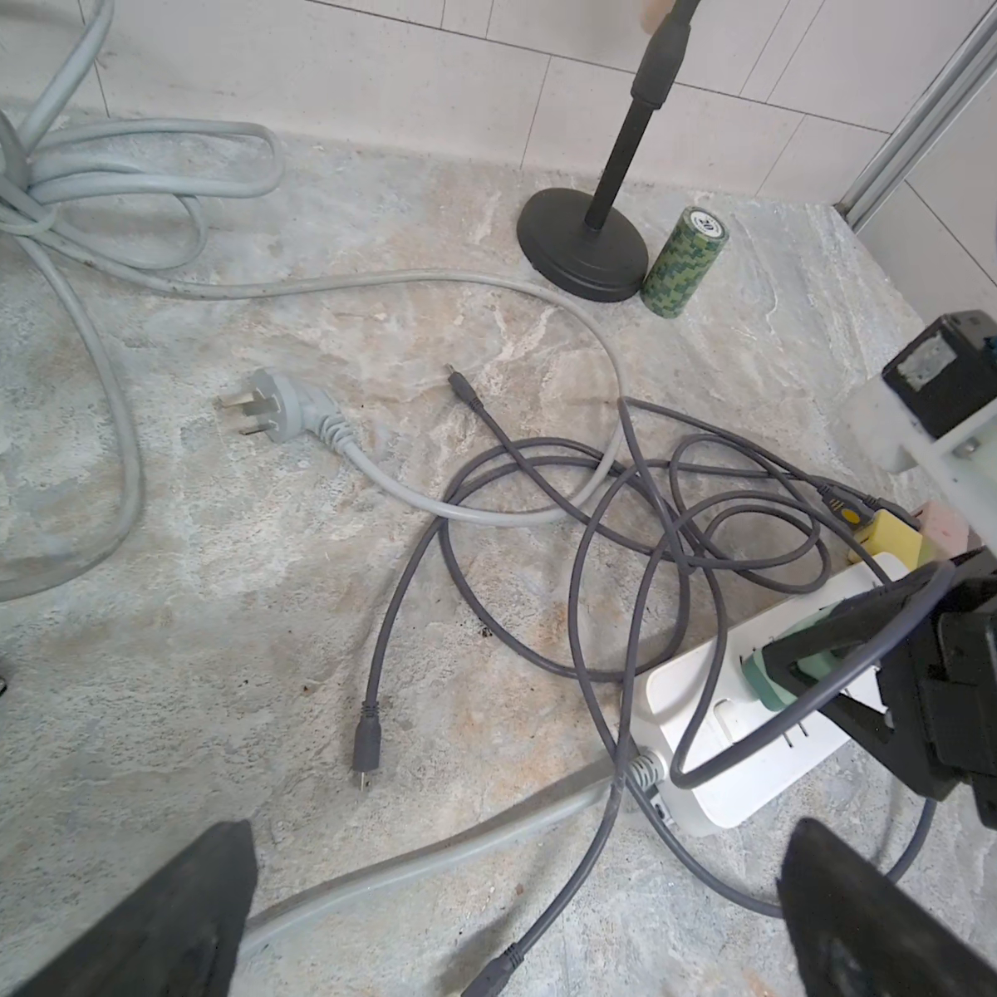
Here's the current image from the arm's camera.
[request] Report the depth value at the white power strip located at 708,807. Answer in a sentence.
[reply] I'd say 244 millimetres.
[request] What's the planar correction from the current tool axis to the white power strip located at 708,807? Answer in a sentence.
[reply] To line the gripper up with the white power strip located at 708,807 in its own frame, it should move 84 millimetres to the right and 126 millimetres down.
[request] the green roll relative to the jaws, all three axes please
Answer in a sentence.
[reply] Go 132 millimetres to the right, 78 millimetres up and 386 millimetres forward.
